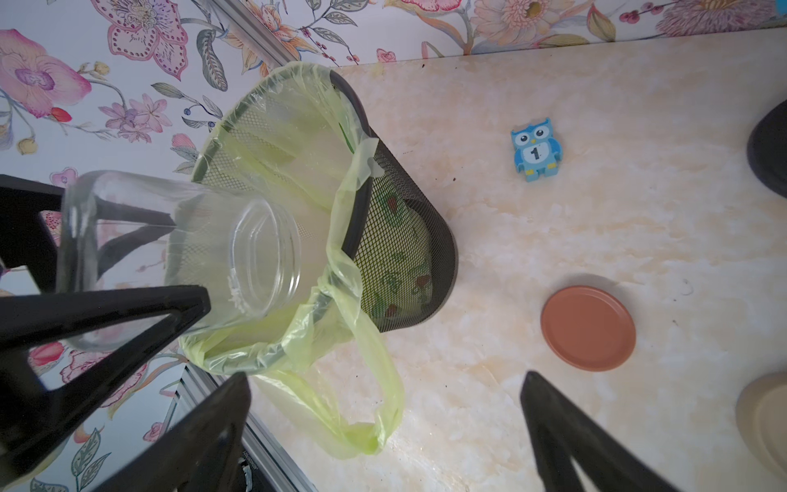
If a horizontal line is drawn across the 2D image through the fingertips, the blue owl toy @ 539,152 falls above it.
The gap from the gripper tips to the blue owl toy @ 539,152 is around 36 centimeters.
